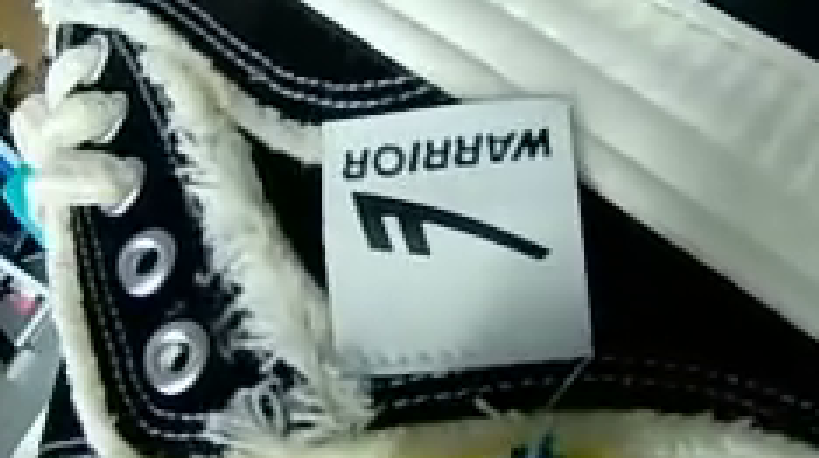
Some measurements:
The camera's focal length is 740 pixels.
**Question:** Does the white label at (449, 208) measure wider than 0.91 in?
(A) Yes (B) No
**Answer:** A

**Question:** The thick white ribbed sole at (729, 141) is fixed in place; which horizontal direction should the white label at (449, 208) be shifted to reach it?
(A) left (B) right
**Answer:** B

**Question:** In the photo, is the white label at (449, 208) further right or further left than the shoe at (817, 288)?
(A) right (B) left
**Answer:** B

**Question:** Within the camera frame, is the shoe at (817, 288) situated up or down from the thick white ribbed sole at (729, 141)?
(A) up (B) down
**Answer:** B

**Question:** If the shoe at (817, 288) were slid to the white label at (449, 208), which way would it move in the image, down or up?
(A) up (B) down
**Answer:** A

